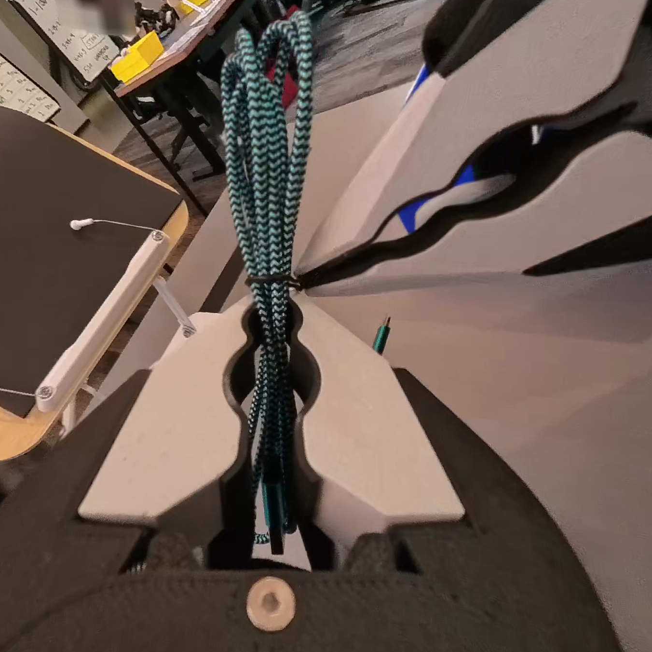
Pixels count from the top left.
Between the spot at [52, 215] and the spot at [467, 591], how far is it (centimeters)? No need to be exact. 48 centimeters
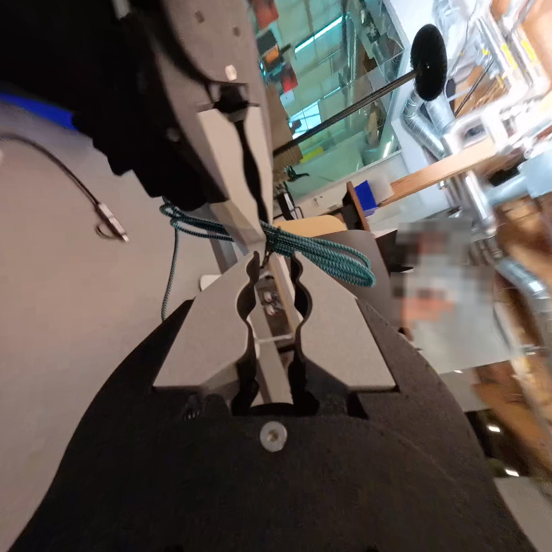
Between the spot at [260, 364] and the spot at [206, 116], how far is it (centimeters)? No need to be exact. 58 centimeters
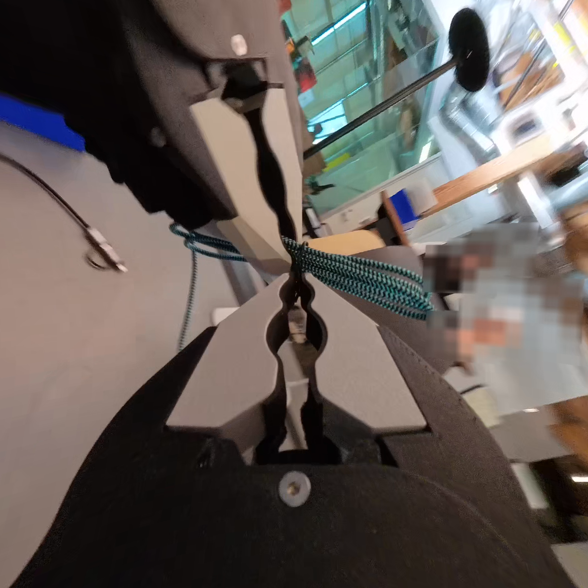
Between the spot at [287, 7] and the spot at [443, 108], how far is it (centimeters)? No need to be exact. 303 centimeters
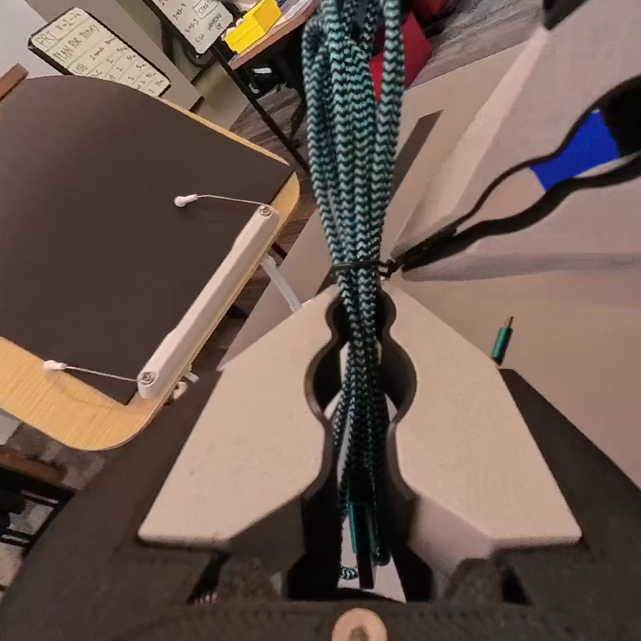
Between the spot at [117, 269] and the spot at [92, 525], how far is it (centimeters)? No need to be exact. 41 centimeters
